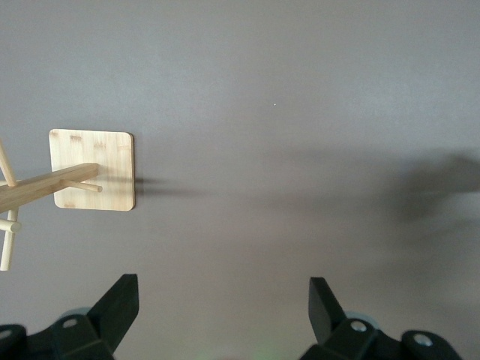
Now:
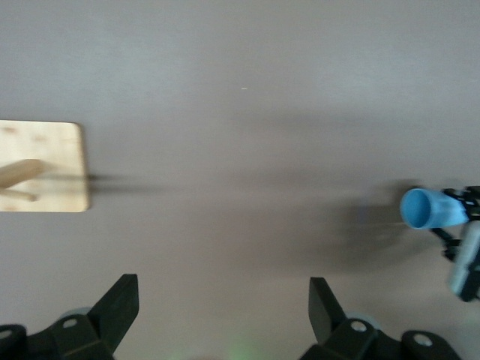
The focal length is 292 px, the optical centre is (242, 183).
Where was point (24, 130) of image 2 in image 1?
[86, 138]
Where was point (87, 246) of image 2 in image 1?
[130, 243]
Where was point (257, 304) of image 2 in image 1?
[282, 307]
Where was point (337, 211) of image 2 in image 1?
[359, 219]
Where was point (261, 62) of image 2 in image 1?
[290, 82]
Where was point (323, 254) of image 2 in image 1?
[346, 260]
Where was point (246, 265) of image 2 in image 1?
[272, 268]
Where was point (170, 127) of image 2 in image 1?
[209, 138]
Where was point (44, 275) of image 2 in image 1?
[91, 268]
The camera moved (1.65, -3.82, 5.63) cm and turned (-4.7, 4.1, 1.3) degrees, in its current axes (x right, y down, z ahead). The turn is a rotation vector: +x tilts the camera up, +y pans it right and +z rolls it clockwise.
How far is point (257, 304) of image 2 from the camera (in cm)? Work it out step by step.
In image 1: (282, 307)
Lens distortion: small
With the camera's turn undone = (282, 307) rotated by (4.7, -4.1, -1.3) degrees = (262, 278)
Shift in y = 278 − 304 = -26 px
Pixels from centre = 278 − 183 = 95 px
Depth = (focal length × move down − pixels from centre × move ahead) / shift = (292 × (-3.82) − 95 × 5.63) / (-26) = (-1115.44 − 534.85) / (-26) = -1650.29 / (-26) = 63.5 cm
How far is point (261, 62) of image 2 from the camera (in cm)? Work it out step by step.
In image 1: (290, 82)
Lens distortion: small
With the camera's turn undone = (290, 82) rotated by (4.7, -4.1, -1.3) degrees = (267, 55)
Shift in y = 55 − 62 = -7 px, too small to triangulate
Depth ≈ 48.9 cm
